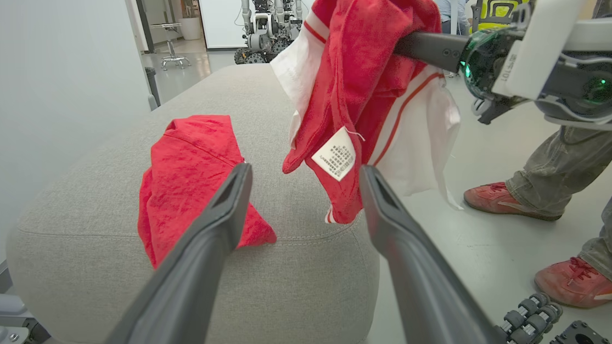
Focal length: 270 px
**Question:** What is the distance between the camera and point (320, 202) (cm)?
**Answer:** ~37.7 centimeters

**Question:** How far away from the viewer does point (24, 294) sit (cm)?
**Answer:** ~37.7 centimeters

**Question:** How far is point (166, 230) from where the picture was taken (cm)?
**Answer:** ~29.0 centimeters

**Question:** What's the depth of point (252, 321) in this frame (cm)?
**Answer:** ~35.9 centimeters

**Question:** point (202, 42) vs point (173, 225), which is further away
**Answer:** point (202, 42)

